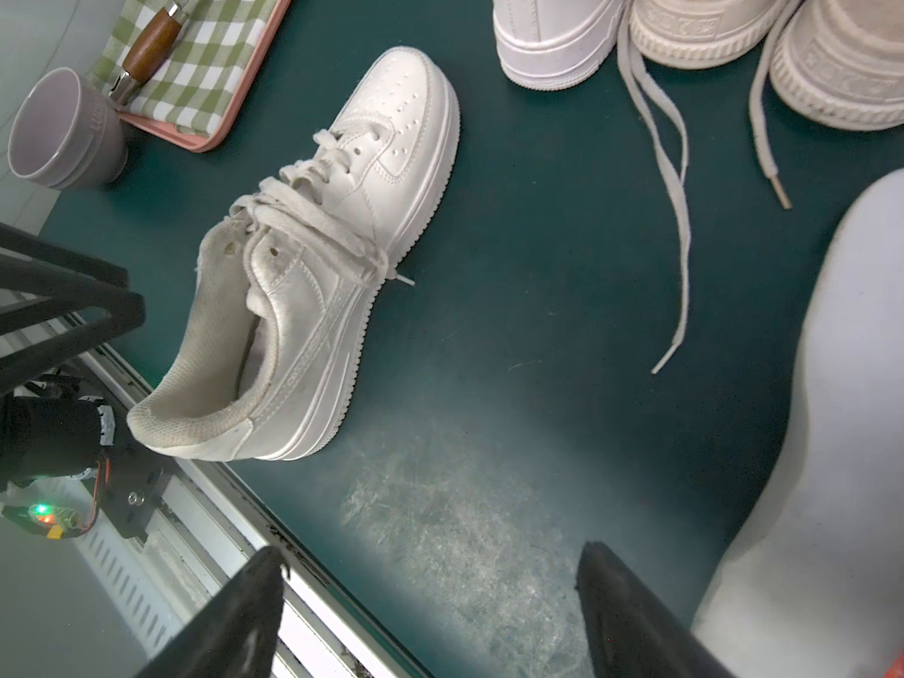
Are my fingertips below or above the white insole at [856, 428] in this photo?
The fingertips appear below the white insole at [856, 428] in the photo.
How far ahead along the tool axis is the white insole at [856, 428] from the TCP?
7.3 cm in the pointing direction.
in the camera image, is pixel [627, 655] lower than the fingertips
Yes.
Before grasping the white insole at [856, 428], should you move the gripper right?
yes
